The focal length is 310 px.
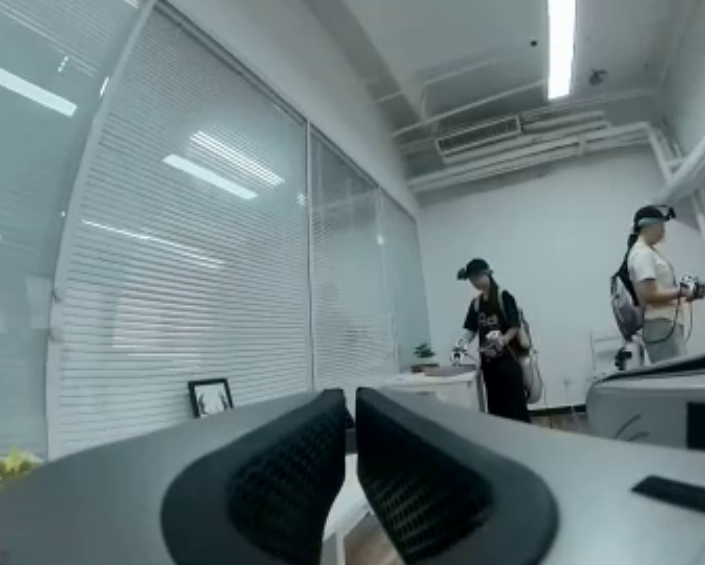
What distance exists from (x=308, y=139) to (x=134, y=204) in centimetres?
119.6

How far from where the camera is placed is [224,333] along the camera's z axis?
3.701ft

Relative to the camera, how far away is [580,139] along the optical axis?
256.7cm

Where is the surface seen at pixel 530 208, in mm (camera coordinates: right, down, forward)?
(2025, -790, 3254)

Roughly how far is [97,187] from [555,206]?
3.911 m

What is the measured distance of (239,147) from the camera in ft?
4.206

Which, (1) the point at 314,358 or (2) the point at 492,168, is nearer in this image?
(1) the point at 314,358

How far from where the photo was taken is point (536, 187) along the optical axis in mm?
3252

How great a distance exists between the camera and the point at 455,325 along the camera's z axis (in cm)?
332.9

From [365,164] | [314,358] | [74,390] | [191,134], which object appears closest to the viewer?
[74,390]

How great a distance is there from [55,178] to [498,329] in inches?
101.09

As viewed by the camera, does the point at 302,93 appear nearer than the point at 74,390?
No

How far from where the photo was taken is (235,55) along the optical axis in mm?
1238

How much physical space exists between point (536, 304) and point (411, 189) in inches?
74.15

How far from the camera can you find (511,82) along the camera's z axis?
8.677ft

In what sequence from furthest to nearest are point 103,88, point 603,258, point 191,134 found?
1. point 603,258
2. point 191,134
3. point 103,88

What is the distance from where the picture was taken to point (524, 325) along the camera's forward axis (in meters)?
2.303

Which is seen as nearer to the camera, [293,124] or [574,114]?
[293,124]

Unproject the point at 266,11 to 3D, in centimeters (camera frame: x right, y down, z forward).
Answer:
(-54.0, -168.5, 150.2)

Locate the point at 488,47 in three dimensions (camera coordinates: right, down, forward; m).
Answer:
(1.249, -2.054, 2.219)

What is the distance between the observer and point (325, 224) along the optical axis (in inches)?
72.01

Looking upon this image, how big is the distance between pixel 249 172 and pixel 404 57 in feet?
6.727

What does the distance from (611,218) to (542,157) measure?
1041 mm
